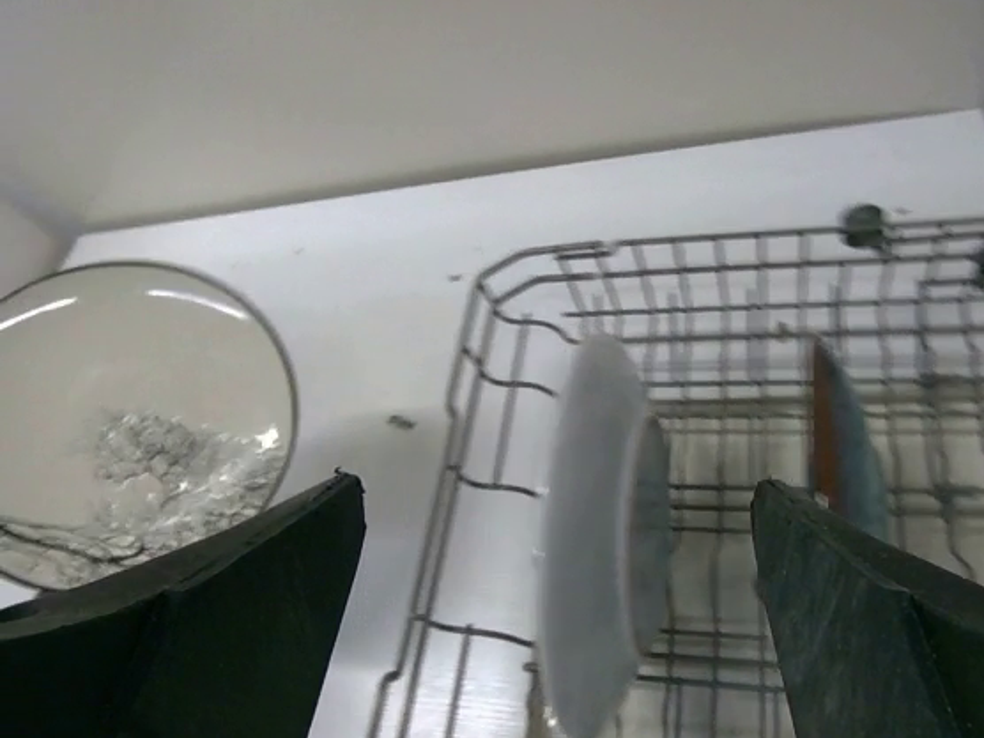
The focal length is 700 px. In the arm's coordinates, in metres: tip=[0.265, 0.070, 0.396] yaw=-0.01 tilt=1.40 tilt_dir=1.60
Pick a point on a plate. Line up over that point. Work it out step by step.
Plate: at (607, 533)
Where the gripper would land: (712, 698)
Offset right in the picture ≈ -0.023 m
Offset up in the picture ≈ 0.047 m
Picture right, in the arm's axes = (cos(yaw), sin(yaw)) = (cos(-0.01), sin(-0.01)) = (1.000, -0.010)
Picture up, in the arm's axes = (-sin(yaw), cos(yaw)) = (0.010, 1.000)
Move = offset right · picture right + offset up · picture up = -0.023 · (1.000, -0.010) + 0.047 · (0.010, 1.000) = (-0.023, 0.047) m
Goal = tip + move = (0.265, 0.070) + (-0.023, 0.047) = (0.242, 0.117) m
Distance to move = √((-0.023)² + 0.047²) = 0.052 m
Lined up before moving (within 0.02 m)? 0.052 ≥ 0.02, so no
